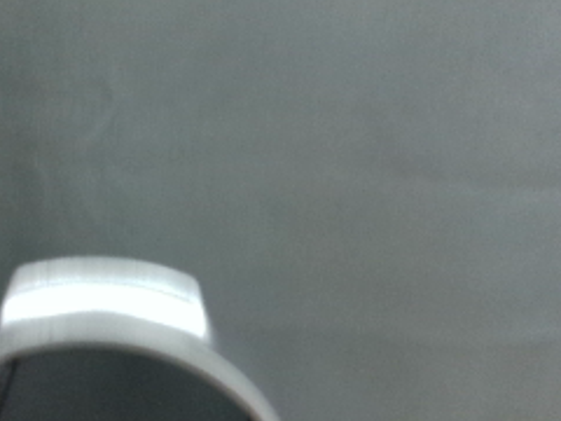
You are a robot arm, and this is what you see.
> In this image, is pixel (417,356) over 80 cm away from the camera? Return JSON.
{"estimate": false}
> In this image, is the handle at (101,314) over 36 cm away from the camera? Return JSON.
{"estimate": false}
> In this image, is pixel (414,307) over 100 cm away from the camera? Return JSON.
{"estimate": false}
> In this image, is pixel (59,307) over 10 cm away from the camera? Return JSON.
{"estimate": true}
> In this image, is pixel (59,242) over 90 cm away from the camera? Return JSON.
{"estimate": false}
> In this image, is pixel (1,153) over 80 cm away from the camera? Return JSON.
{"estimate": false}
